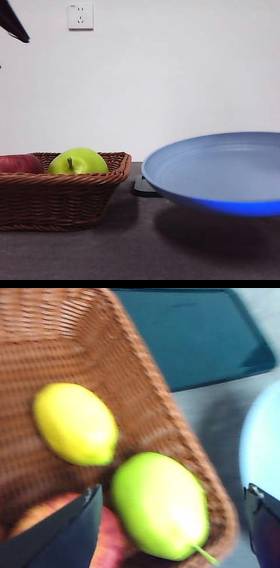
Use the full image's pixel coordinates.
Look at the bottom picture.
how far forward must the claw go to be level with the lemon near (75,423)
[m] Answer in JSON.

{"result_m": 0.146}

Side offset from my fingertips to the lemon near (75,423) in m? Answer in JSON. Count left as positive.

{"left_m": 0.079}

